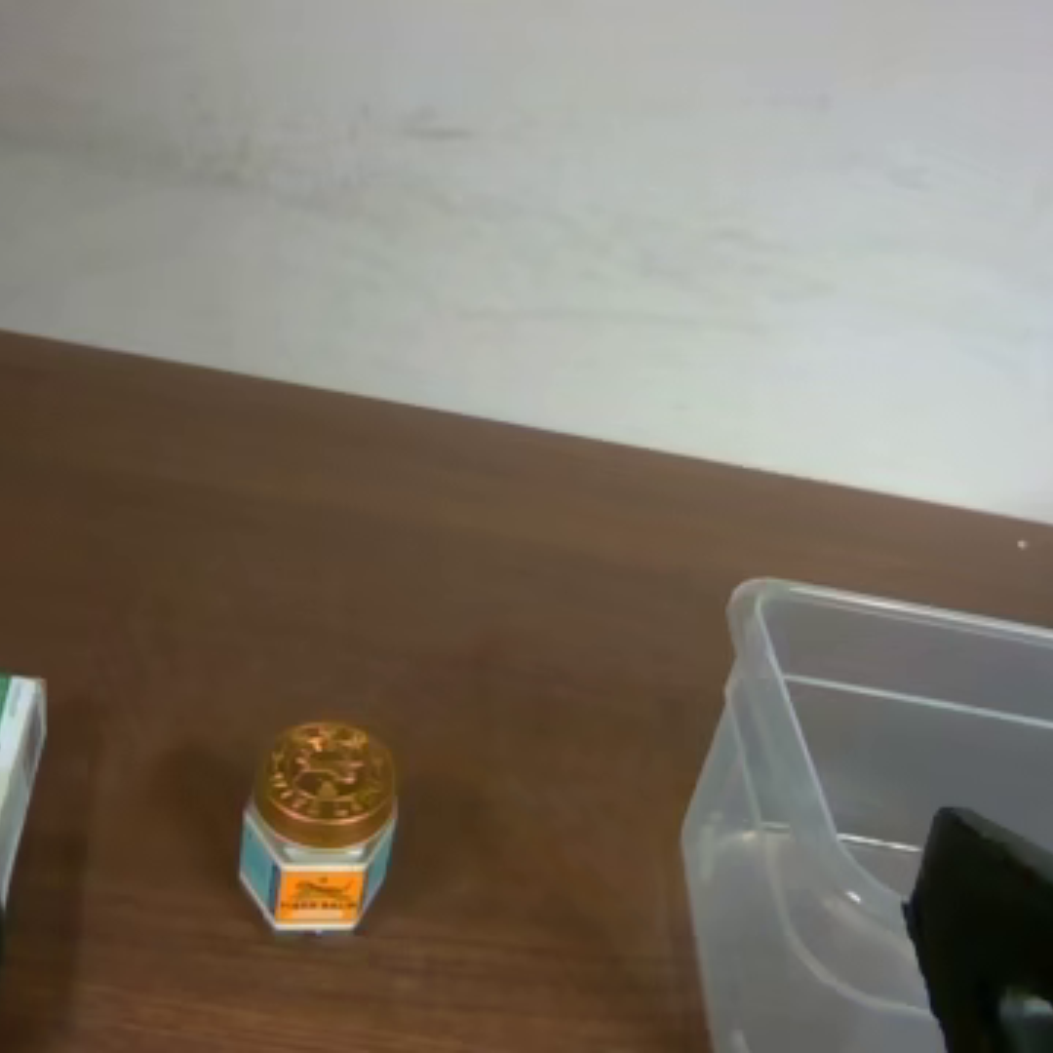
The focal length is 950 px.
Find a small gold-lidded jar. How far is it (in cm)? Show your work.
Pixel: (323, 805)
Edges: (311, 928), (325, 723)
Size in the image = √((325 - 311)² + (928 - 723)²) = 205 px
Physical size ≈ 5.8 cm
Distance from the camera = focal length × physical size / size in the image = 950 × 5.8 / 205 = 26.9 cm
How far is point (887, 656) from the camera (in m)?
0.30
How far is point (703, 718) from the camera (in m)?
0.40
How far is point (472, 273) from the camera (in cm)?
58.3
